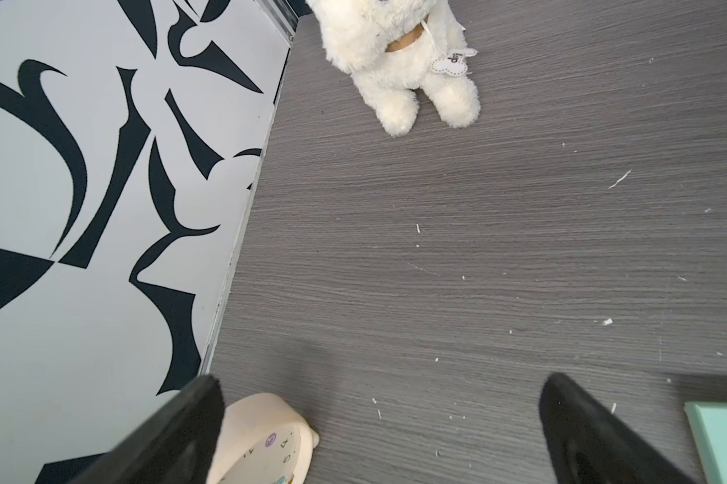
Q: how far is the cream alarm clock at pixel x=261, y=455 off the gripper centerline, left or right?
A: 8.7 centimeters left
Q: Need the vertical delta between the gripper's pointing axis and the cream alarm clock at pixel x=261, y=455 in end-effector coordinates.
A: 18.7 centimeters down
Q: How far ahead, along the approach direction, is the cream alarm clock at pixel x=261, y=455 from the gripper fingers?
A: About 8.5 centimeters
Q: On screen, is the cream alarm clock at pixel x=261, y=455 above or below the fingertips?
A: Below
